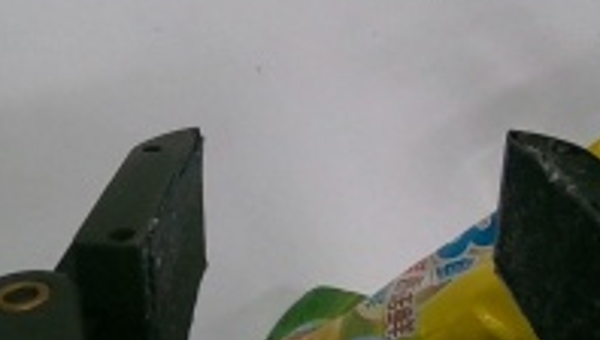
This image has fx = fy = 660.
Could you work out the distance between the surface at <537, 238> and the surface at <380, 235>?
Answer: 17.6cm
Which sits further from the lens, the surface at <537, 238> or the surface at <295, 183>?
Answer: the surface at <295, 183>
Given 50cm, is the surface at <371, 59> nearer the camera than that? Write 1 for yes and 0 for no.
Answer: 1
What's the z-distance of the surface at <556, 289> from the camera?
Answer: 8.7cm
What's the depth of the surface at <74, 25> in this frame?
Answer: 23.0cm
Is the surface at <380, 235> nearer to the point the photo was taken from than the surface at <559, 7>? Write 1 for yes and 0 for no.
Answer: 1
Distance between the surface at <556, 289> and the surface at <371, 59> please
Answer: 23.8cm
